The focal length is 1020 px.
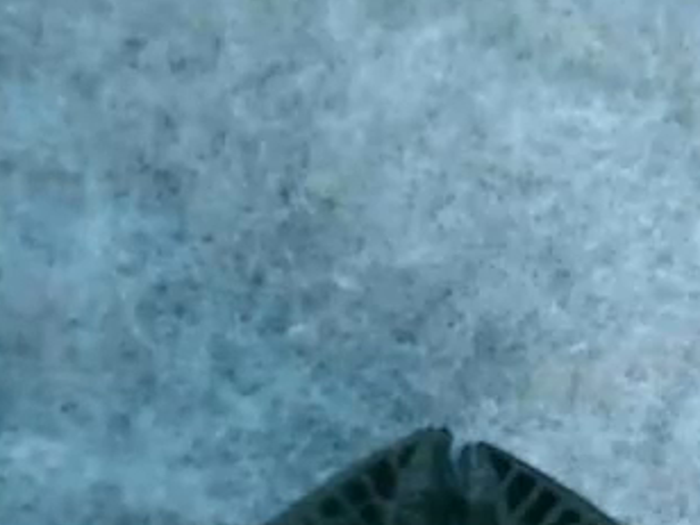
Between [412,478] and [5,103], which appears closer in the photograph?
[412,478]

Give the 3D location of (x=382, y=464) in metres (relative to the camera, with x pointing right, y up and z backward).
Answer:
(0.004, -0.023, -0.117)

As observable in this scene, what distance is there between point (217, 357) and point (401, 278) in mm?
25

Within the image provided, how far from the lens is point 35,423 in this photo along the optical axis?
137mm

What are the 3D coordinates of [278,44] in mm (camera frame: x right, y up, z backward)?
(-9, 29, -140)

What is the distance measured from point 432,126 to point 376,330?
2.8 centimetres

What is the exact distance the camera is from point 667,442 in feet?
0.426

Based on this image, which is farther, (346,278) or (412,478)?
(346,278)

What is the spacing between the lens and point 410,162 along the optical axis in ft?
0.448

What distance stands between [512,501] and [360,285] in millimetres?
37

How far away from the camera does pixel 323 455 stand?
133 millimetres

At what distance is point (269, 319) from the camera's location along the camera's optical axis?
136mm

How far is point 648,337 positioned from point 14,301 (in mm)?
81

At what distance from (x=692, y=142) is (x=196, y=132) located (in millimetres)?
66

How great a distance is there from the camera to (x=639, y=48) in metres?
0.136

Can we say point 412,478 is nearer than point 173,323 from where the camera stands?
Yes

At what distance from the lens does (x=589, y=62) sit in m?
0.136

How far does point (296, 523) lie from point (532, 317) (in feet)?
0.143

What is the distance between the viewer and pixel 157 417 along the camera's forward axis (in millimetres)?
135

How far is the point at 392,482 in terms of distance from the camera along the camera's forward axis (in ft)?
0.381

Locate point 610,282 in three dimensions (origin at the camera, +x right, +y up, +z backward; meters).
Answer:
(0.034, -0.003, -0.133)
